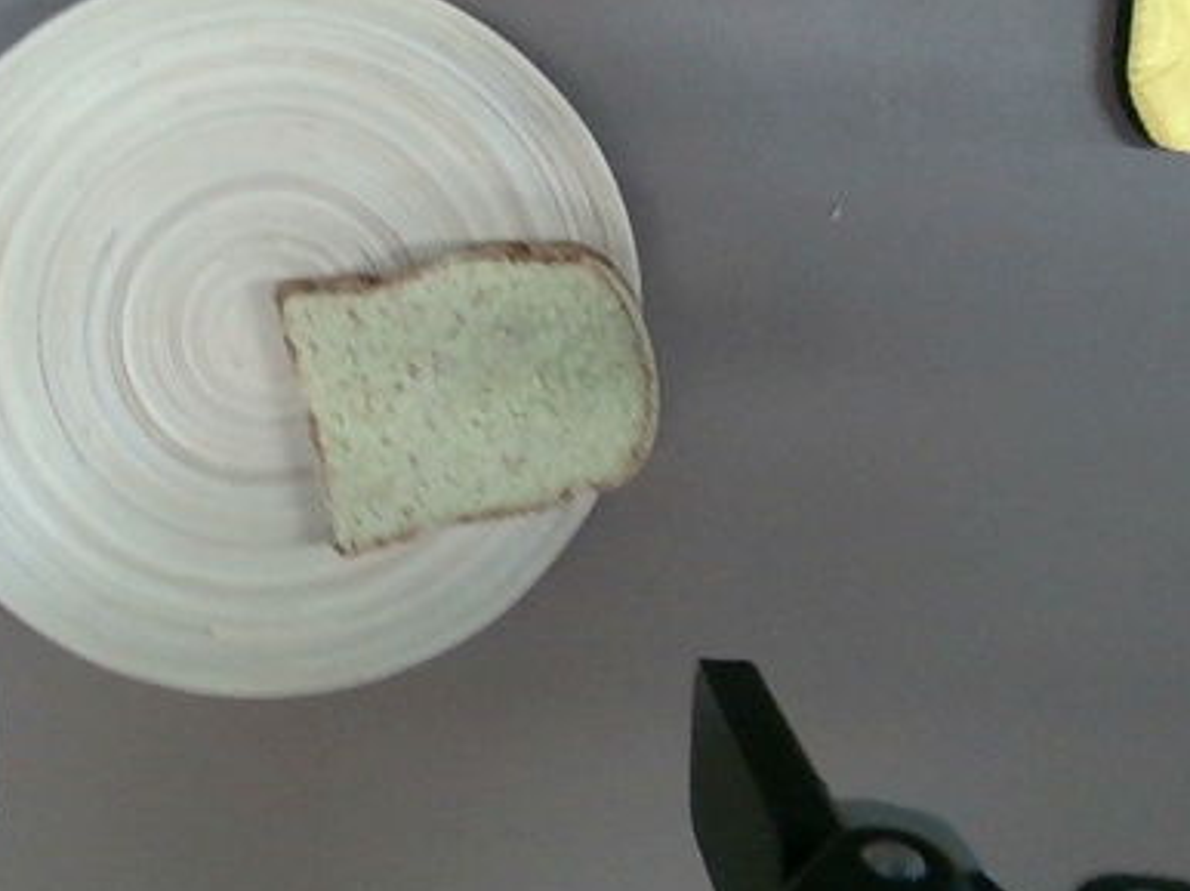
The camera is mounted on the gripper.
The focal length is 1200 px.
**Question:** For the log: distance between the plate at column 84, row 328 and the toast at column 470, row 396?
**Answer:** approx. 15.8 centimetres

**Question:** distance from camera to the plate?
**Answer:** approx. 48.0 centimetres

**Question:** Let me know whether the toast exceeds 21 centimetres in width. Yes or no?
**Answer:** no

